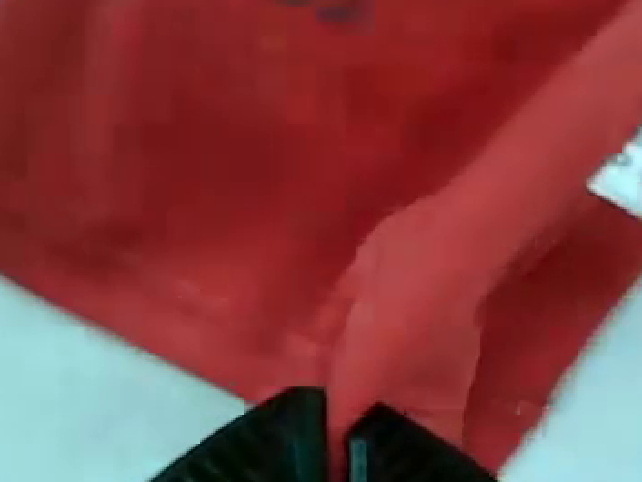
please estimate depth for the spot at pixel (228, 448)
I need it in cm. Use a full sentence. The distance from the camera to the spot at pixel (228, 448) is 11.3 centimetres.
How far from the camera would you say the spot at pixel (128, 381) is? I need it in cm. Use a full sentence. In this image, the depth of the spot at pixel (128, 381) is roughly 18.7 centimetres.
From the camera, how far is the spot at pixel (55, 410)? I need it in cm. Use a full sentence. Measured from the camera, the spot at pixel (55, 410) is 19.4 centimetres away.
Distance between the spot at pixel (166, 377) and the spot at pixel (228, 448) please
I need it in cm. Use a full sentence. Measured point to point, the spot at pixel (166, 377) and the spot at pixel (228, 448) are 7.5 centimetres apart.
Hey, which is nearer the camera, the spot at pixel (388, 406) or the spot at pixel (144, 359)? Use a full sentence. Between the spot at pixel (388, 406) and the spot at pixel (144, 359), the one that comes first in depth is the spot at pixel (388, 406).
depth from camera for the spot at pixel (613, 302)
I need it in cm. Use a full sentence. The photo places the spot at pixel (613, 302) at a depth of 15.5 centimetres.
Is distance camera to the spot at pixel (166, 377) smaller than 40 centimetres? Yep.
